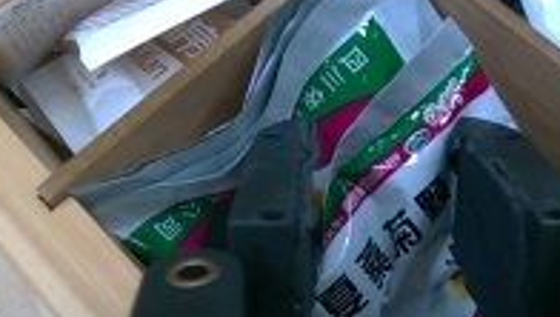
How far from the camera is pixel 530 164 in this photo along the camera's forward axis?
0.248ft

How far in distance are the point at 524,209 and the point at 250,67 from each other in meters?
0.05

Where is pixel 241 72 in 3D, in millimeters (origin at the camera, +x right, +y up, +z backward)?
(-6, 14, -102)

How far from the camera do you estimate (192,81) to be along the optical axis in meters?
0.10

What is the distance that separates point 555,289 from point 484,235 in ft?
0.04

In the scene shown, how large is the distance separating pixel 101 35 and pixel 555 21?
85 millimetres

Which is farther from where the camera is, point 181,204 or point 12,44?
point 12,44

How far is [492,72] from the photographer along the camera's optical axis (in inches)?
4.21

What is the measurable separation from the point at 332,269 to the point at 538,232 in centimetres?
3.2

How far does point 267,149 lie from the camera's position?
8.3 centimetres

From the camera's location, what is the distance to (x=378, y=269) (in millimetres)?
90

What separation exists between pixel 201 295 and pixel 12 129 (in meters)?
0.05

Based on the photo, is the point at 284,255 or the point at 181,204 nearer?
the point at 284,255

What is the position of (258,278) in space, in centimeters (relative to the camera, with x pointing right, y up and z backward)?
(-0.2, -1.3, -6.8)

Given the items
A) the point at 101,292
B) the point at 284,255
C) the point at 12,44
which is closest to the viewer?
the point at 284,255

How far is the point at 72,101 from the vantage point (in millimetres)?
149

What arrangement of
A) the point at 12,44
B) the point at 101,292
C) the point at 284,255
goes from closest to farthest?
the point at 284,255, the point at 101,292, the point at 12,44

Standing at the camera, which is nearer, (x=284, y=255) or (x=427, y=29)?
(x=284, y=255)

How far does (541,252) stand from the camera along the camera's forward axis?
64mm

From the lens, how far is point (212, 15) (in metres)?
0.14

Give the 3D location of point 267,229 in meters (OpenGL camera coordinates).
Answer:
(-0.001, -0.007, -0.066)

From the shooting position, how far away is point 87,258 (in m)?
0.09
